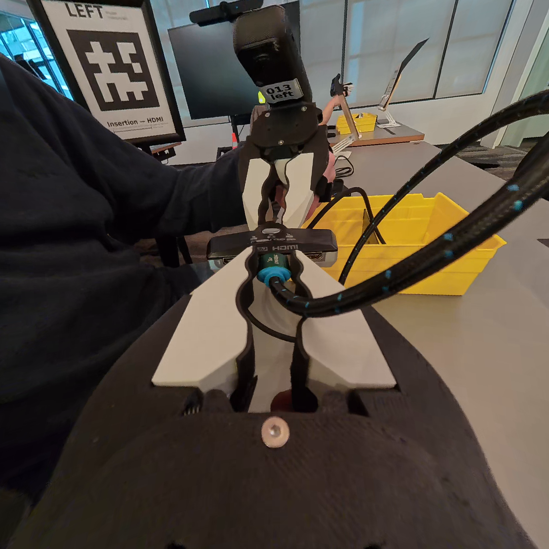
depth from camera for pixel (500, 298)
Answer in a sentence. It's roughly 36.0 centimeters from the lens.
depth from camera for pixel (240, 129)
Answer in a sentence. It's roughly 407.7 centimeters from the lens.
depth from camera for pixel (278, 113)
Answer in a sentence. It's roughly 24.7 centimeters from the lens.
depth from camera for pixel (307, 341)
Answer in a sentence. It's roughly 7.5 centimeters from the lens.
depth from camera for pixel (361, 322)
Answer in a sentence. It's roughly 8.3 centimeters from the lens.
